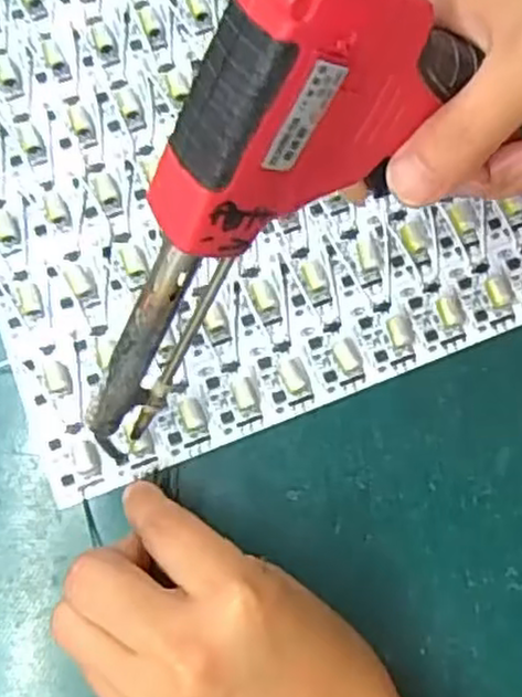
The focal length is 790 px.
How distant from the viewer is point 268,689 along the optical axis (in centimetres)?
23.2

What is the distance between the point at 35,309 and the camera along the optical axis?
0.336m

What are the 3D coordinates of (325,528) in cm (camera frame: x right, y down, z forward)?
(2.6, 7.1, 30.9)

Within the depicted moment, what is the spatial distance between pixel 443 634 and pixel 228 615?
0.106m

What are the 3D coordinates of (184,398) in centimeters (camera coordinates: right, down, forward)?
(-3.0, 2.1, 32.3)

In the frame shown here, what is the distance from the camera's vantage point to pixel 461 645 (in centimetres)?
29.3

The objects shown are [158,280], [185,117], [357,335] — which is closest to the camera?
[185,117]

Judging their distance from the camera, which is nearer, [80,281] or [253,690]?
[253,690]

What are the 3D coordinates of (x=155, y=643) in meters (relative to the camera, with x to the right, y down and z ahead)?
(-0.031, 0.087, 0.233)

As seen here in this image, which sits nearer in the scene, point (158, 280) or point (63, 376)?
point (158, 280)

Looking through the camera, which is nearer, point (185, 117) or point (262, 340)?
point (185, 117)

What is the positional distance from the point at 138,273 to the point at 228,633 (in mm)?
162

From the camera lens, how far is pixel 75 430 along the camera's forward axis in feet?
1.060

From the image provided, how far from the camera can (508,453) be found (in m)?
0.312

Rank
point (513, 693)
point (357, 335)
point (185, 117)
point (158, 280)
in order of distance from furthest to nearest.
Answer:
point (357, 335), point (513, 693), point (158, 280), point (185, 117)

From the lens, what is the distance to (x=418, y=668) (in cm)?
29.2

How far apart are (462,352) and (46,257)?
17.9cm

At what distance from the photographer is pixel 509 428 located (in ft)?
1.033

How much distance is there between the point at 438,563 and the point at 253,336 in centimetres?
11.7

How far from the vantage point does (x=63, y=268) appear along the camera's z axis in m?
0.341

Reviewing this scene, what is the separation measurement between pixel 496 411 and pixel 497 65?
14.3 cm

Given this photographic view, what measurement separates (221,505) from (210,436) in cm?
2.8

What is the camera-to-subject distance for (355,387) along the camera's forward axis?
1.059 feet
